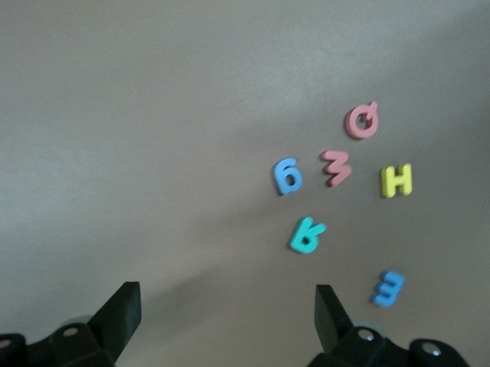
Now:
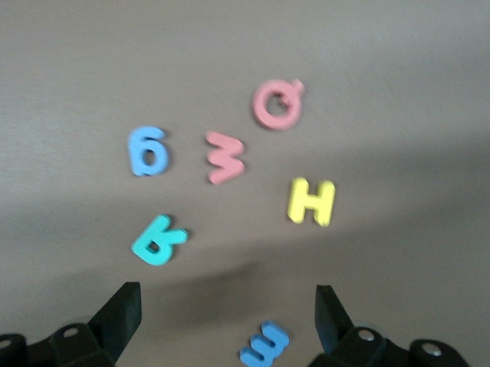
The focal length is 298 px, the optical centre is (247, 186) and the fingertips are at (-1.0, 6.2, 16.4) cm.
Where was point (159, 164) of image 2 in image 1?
[297, 182]
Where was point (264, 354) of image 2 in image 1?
[390, 293]
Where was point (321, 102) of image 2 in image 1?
[389, 111]
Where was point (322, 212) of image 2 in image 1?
[406, 185]
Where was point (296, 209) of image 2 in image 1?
[390, 188]
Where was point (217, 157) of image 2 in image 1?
[332, 168]
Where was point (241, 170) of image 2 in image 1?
[349, 171]
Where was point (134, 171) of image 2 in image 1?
[282, 192]
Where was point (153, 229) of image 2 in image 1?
[303, 228]
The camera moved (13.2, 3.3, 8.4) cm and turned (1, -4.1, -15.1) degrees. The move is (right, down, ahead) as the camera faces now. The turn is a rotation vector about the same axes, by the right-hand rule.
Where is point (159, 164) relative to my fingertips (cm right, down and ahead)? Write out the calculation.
Same point in image 1: (297, 182)
Lens distortion: small
With the camera's turn undone = (297, 182) rotated by (-1, 4.1, 15.1) degrees = (318, 203)
Parallax in x = 318 − 159 = 159 px
Pixels from centre = 318 − 247 = 71 px
Depth = (focal length × move right − pixels from centre × move ahead) / parallax = (298 × 13.2 − 71 × 8.4) / 159 = (3933.6 − 596.4) / 159 = 3337.2 / 159 = 21.0 cm
Right of the camera = (x − centre x) × depth / focal length = (159 − 247) × 21.0 / 298 = -6.2 cm
Down from the camera = (y − centre y) × depth / focal length = (164 − 186) × 21.0 / 298 = -1.6 cm
From the fingertips = (right, down, depth) − fingertips = (-6.2, -1.6, 21.0) − (-1.0, 6.2, 16.4) = (-5.2, -7.8, 4.6) cm
Between the fingers? no
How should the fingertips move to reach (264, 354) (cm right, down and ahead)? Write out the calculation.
Same point in image 1: (390, 293)
Lens distortion: small
With the camera's turn undone = (390, 293) rotated by (-1, 4.1, 15.1) degrees = (383, 341)
Parallax in x = 383 − 264 = 119 px
Pixels from centre = 383 − 247 = 136 px
Depth = (focal length × move right − pixels from centre × move ahead) / parallax = (298 × 13.2 − 136 × 8.4) / 119 = (3933.6 − 1142.4) / 119 = 2791.2 / 119 = 23.5 cm
Right of the camera = (x − centre x) × depth / focal length = (264 − 247) × 23.5 / 298 = 1.3 cm
Down from the camera = (y − centre y) × depth / focal length = (354 − 186) × 23.5 / 298 = 13.2 cm
From the fingertips = (right, down, depth) − fingertips = (1.3, 13.2, 23.5) − (-1.0, 6.2, 16.4) = (2.3, 7.0, 7.1) cm
Between the fingers? no
